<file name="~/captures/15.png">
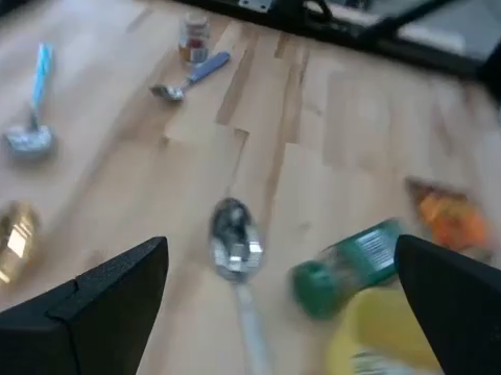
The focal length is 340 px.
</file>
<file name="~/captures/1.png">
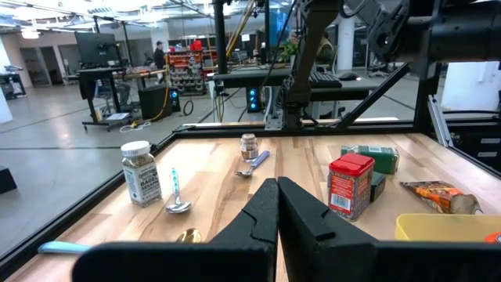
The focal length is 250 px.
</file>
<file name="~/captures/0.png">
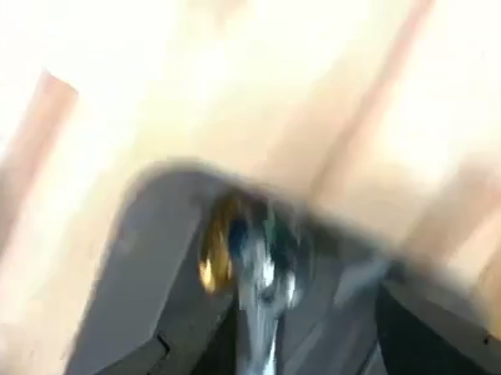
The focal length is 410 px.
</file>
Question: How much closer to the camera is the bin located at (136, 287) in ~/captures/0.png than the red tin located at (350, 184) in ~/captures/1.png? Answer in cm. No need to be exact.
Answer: 11 centimetres.

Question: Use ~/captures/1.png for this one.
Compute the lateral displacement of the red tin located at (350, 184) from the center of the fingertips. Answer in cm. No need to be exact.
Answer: Right 13 centimetres.

